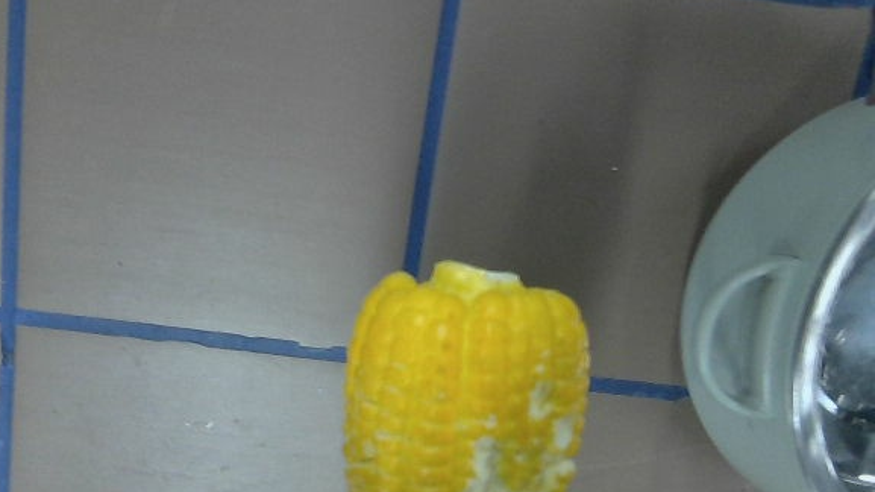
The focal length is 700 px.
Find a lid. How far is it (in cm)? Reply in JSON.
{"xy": [836, 357], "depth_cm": 39.5}
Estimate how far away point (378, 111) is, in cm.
40.6
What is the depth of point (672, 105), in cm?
40.7
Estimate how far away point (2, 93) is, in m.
0.401
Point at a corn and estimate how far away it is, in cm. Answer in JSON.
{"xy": [469, 362], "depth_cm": 12.8}
